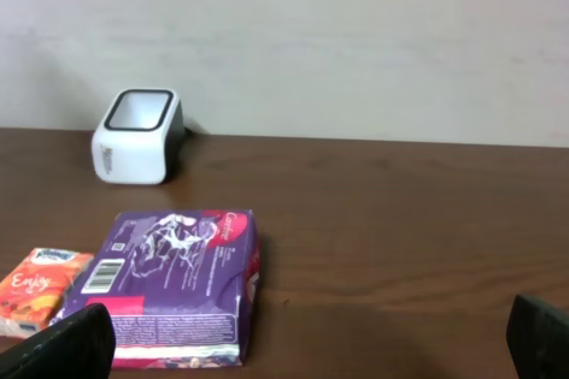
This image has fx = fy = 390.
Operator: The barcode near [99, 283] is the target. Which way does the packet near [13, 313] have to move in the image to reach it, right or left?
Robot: right
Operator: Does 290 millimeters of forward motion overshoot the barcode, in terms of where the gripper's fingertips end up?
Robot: yes
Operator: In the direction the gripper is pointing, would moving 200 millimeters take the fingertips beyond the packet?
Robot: yes
